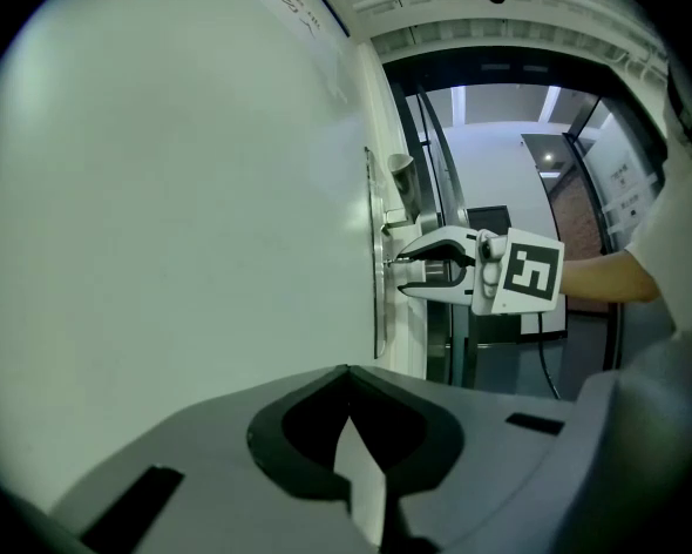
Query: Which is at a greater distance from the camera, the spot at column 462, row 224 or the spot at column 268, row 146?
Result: The spot at column 462, row 224
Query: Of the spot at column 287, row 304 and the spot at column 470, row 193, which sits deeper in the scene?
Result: The spot at column 470, row 193
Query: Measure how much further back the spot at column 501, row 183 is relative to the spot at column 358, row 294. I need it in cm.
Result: 217.5 cm
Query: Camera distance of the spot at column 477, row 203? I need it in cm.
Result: 255.6 cm
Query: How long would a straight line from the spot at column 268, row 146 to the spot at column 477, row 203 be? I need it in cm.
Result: 362.3 cm
